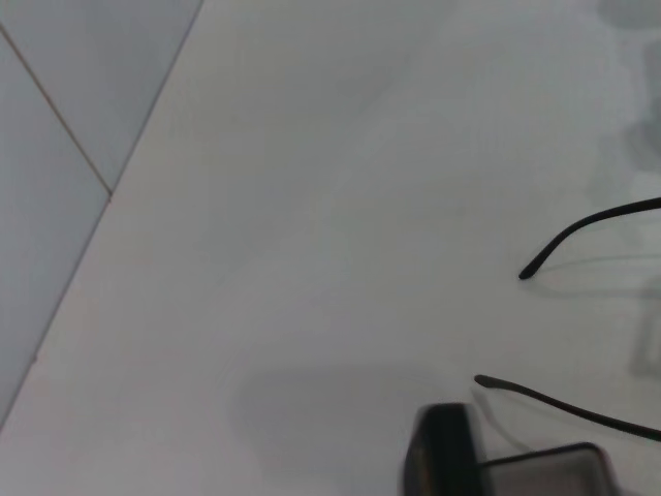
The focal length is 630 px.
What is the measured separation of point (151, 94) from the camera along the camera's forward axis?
516 millimetres

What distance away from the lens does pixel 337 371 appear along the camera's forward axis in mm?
332

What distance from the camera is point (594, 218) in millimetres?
353

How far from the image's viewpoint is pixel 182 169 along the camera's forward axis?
18.72 inches

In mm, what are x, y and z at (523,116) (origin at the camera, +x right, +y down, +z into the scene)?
(135, -91, 429)

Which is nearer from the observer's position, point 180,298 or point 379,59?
point 180,298

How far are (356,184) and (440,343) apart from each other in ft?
0.452

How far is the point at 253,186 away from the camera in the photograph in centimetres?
44.6

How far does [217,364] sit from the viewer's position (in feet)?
1.159

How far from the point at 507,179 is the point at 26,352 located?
31.0 centimetres

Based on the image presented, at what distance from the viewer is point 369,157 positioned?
0.437 m

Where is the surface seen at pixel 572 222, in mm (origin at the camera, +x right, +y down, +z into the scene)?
(142, -16, 361)

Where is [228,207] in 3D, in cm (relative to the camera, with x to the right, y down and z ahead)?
(-6.6, -3.0, 43.7)

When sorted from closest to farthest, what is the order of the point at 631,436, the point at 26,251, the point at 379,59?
the point at 631,436, the point at 26,251, the point at 379,59

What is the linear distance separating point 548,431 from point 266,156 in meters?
0.275

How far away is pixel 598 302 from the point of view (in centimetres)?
32.3

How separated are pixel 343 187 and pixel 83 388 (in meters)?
0.203

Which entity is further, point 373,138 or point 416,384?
point 373,138

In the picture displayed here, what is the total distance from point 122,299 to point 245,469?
0.495 feet

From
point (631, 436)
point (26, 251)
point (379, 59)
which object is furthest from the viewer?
point (379, 59)

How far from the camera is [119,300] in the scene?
0.403m

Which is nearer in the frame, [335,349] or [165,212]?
[335,349]

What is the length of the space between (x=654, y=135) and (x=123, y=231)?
35.1 centimetres
